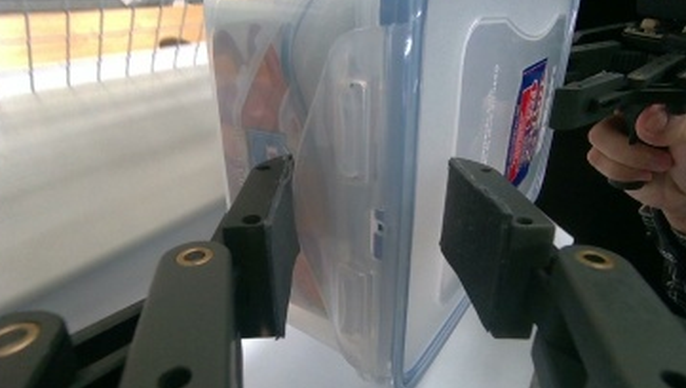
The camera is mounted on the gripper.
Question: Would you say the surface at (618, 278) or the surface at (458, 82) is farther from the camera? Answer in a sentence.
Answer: The surface at (458, 82) is the more distant one.

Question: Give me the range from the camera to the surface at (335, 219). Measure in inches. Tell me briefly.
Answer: Maybe 5in.

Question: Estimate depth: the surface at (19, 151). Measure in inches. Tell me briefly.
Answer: Estimated at 11in.

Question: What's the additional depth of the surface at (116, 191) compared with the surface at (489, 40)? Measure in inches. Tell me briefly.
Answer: Estimated 5in.

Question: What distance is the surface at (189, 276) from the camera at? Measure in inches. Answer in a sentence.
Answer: It's roughly 3in from the lens.

